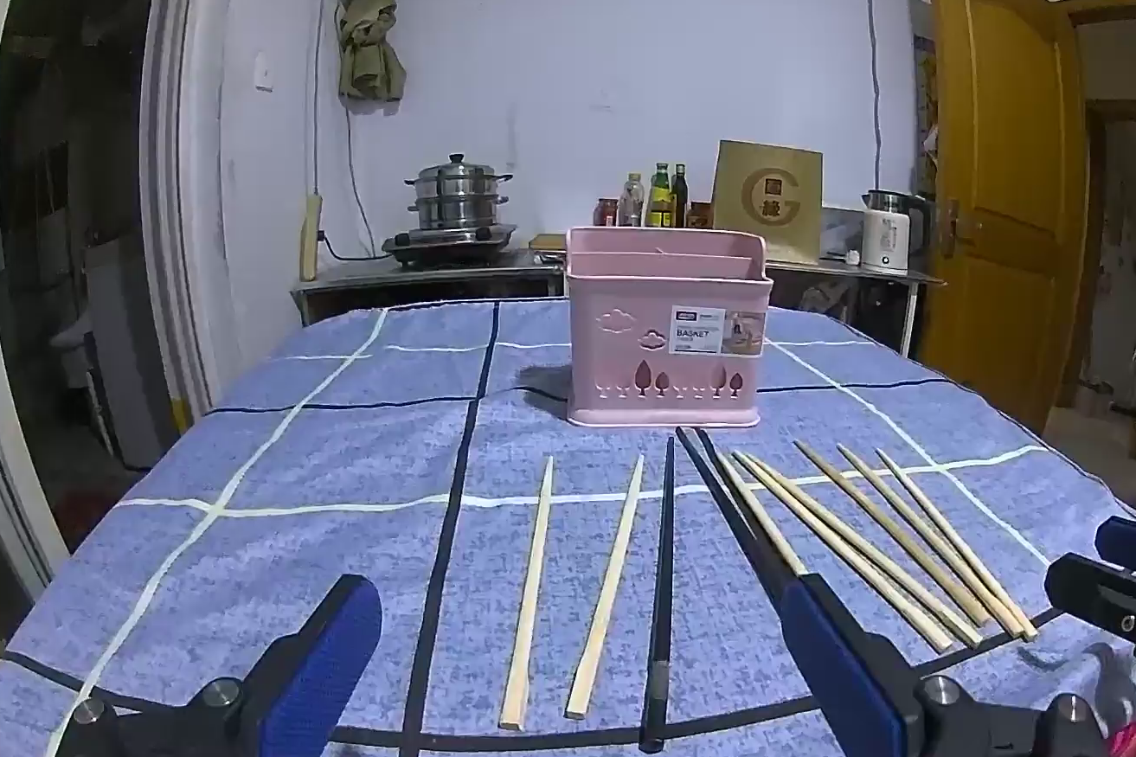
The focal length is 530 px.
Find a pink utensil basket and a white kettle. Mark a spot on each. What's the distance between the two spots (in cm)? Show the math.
Pink utensil basket: pixel (664, 328), depth ≈ 36.1 cm
White kettle: pixel (888, 233), depth ≈ 122.0 cm
Offset in the image plane ≈ 92.0 cm
Depth offset = 122.0 − 36.1 = 85.9 cm
Distance = √(offset in the image plane² + depth offset²) = √(92.0² + 85.9²) = 125.9 cm
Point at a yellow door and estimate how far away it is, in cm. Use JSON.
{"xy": [997, 198], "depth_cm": 120.8}
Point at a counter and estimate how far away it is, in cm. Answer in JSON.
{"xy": [437, 279], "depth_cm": 126.1}
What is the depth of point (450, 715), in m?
0.166
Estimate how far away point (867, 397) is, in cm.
43.8
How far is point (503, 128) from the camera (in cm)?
154.2
